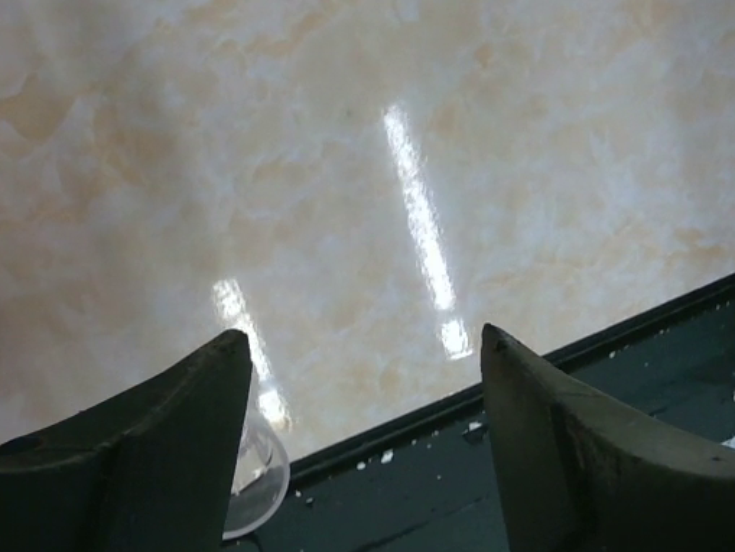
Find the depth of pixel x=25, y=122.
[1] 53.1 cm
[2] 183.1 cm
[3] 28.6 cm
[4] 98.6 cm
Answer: 3
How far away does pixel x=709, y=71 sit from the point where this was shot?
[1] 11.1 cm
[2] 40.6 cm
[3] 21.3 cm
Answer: 2
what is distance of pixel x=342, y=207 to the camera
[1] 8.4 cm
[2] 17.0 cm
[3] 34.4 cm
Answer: 3
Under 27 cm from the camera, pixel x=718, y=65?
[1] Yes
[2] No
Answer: 2
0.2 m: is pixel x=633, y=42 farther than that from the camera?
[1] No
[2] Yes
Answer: 2
